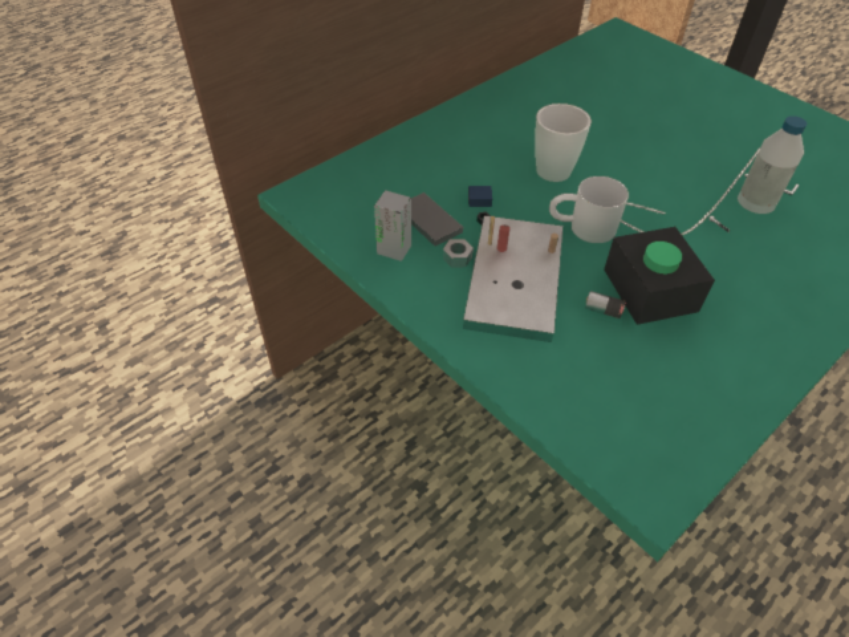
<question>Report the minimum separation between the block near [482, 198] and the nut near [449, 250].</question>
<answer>about 0.10 meters</answer>
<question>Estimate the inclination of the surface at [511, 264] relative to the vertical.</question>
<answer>about 90°</answer>
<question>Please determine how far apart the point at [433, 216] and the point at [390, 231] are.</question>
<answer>about 0.11 meters</answer>
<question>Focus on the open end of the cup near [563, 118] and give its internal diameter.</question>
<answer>about 0.08 meters</answer>
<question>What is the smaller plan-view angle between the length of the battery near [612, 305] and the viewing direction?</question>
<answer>about 69°</answer>
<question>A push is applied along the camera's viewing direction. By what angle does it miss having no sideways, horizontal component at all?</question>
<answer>about 40°</answer>
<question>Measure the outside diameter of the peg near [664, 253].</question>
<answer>about 0.05 meters</answer>
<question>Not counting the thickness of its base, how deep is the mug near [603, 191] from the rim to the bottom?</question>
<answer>about 0.07 meters</answer>
